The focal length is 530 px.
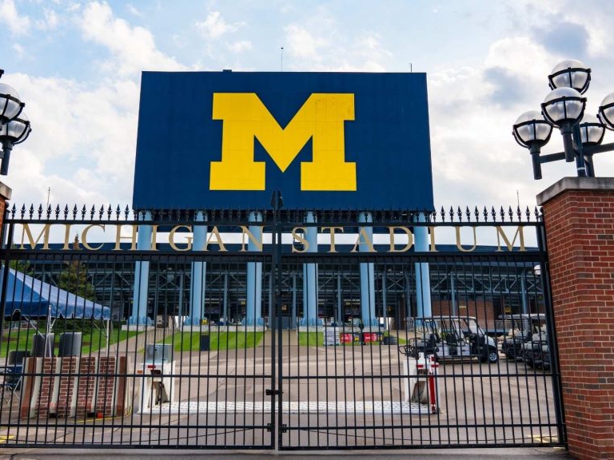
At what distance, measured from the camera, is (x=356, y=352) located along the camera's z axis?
2331cm

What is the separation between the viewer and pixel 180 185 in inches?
1159

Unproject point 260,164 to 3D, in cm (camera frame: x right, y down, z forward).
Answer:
(-259, -364, 2915)

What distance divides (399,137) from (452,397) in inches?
780

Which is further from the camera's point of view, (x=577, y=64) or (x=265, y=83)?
(x=265, y=83)

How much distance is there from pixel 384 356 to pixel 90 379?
53.1ft

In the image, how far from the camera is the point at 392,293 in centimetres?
4817

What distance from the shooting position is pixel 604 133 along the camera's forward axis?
8350 millimetres

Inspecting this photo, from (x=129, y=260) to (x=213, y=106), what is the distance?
947 inches

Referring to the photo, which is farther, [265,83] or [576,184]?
[265,83]

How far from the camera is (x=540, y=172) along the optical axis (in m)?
7.87

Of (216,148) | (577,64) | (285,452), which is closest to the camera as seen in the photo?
(285,452)

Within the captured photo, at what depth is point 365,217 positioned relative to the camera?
32125 mm

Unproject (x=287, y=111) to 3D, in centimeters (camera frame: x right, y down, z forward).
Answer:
(-114, -682, 3043)

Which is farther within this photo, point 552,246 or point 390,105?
point 390,105

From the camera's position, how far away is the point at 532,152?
7.99m

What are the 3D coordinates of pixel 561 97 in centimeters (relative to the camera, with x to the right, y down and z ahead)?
(341, -179, 727)

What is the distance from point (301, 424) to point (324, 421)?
478 mm

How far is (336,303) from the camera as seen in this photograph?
4541 centimetres

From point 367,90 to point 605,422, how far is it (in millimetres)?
26734

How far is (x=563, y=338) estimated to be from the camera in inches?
289

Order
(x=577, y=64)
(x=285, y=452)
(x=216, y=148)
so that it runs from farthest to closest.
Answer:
(x=216, y=148), (x=577, y=64), (x=285, y=452)

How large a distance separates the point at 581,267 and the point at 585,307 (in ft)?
1.70
